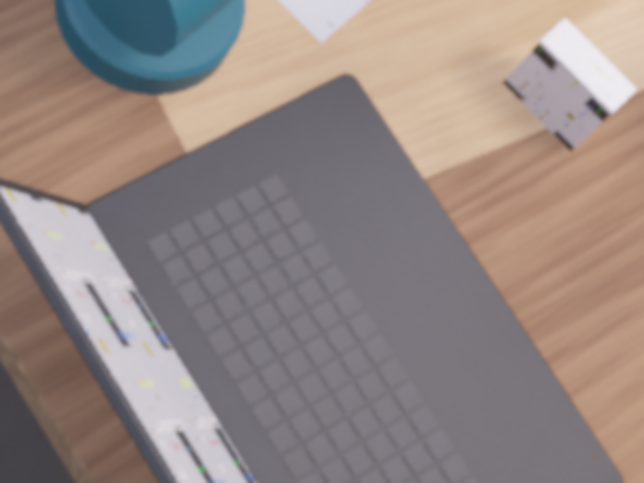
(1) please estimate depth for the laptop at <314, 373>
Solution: 144cm.
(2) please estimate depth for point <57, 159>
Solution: 145cm.
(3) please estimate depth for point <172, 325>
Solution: 142cm.
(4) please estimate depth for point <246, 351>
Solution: 143cm.
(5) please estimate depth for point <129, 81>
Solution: 147cm.
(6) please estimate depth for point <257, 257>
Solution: 146cm.
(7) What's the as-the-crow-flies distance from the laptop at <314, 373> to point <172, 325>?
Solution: 10cm.
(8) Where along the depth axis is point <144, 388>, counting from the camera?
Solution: 126cm.
